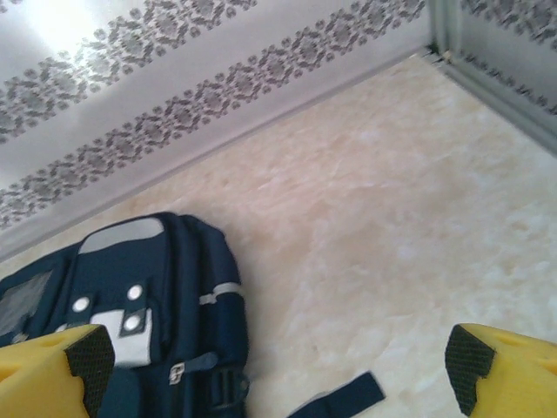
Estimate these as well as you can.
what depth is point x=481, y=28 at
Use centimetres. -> 49.9 centimeters.
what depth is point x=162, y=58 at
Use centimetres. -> 51.9 centimeters.
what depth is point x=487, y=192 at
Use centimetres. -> 36.6 centimeters.
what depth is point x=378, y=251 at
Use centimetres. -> 37.3 centimeters.
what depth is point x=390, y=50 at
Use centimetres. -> 59.1 centimeters.
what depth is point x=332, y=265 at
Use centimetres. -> 38.4 centimeters.
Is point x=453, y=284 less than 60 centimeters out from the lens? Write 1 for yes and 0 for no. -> 1
